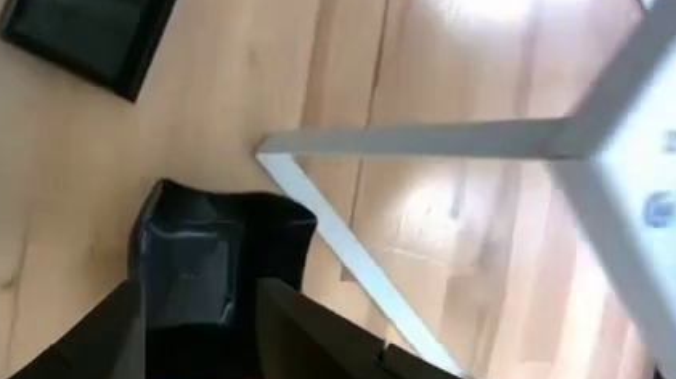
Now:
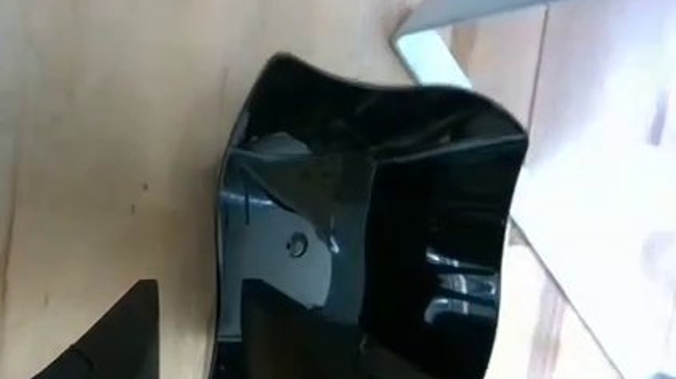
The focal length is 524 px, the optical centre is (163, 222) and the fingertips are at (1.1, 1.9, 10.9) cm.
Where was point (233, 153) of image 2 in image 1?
[146, 223]
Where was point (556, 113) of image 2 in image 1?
[375, 196]
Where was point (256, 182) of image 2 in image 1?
[159, 237]
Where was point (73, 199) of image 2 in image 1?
[57, 241]
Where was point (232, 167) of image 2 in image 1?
[145, 231]
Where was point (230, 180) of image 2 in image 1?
[144, 235]
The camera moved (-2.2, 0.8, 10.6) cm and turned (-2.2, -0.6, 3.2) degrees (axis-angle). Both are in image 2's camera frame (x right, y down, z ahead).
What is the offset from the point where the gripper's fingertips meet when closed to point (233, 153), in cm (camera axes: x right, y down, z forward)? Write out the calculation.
Match in image 1: (146, 223)
Lens distortion: small
Corrected for the turn = (146, 223) rotated by (2.2, 0.6, -3.2) degrees = (151, 204)
Disparity in x = 151 - 233 = -82 px
Pixels from centre = 151 - 163 = -12 px
Depth = (focal length · move right - pixels from centre · move ahead) / disparity = (524 · (-2.2) - (-12) · 10.6) / (-82) = (-1152.8 - (-127.2)) / (-82) = -1025.6 / (-82) = 12.5 cm
Right of the camera = (x - centre x) · depth / focal length = (233 - 163) · 12.5 / 524 = 1.7 cm
Down from the camera = (y - centre y) · depth / focal length = (153 - 222) · 12.5 / 524 = -1.6 cm
Offset = (right, down, depth) - fingertips = (1.7, -1.6, 12.5) - (1.1, 1.9, 10.9) = (0.6, -3.5, 1.6) cm
Between the fingers? no
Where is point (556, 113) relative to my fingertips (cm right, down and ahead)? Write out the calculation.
Match in image 1: (375, 196)
Lens distortion: small
Corrected for the turn = (375, 196) rotated by (2.2, 0.6, -3.2) degrees = (380, 164)
Disparity in x = 380 - 556 = -176 px
Pixels from centre = 380 - 163 = 217 px
Depth = (focal length · move right - pixels from centre · move ahead) / disparity = (524 · (-2.2) - 217 · 10.6) / (-176) = (-1152.8 - 2300.2) / (-176) = -3453 / (-176) = 19.6 cm
Right of the camera ≈ 14.9 cm
Down from the camera ≈ -4.2 cm
Offset = (right, down, depth) - fingertips = (14.9, -4.2, 19.6) - (1.1, 1.9, 10.9) = (13.8, -6.1, 8.7) cm
Between the fingers? no
